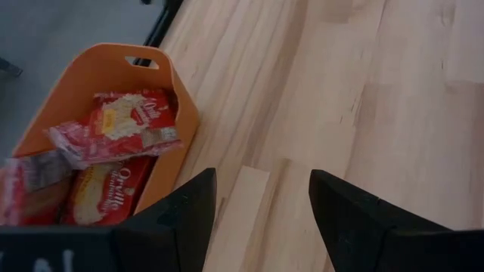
**Question:** Give the along-axis distance from the fingertip plane to the popcorn bag seen at (116, 98).
**Answer:** 26.1 centimeters

**Question:** Must the jaws be moved left so they line up with the popcorn bag seen at (116, 98)? Write 1 for yes and 0 for no.
**Answer:** 1

